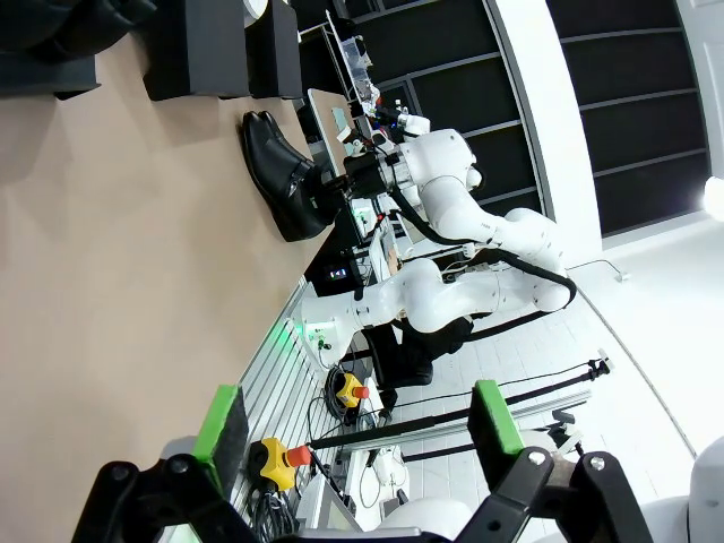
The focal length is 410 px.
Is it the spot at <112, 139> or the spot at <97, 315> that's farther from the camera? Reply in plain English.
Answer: The spot at <112, 139> is the more distant one.
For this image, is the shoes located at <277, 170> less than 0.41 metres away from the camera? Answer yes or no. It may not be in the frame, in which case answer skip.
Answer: No.
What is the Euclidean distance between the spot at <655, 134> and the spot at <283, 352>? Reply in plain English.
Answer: Around 4.21 metres, point to point.
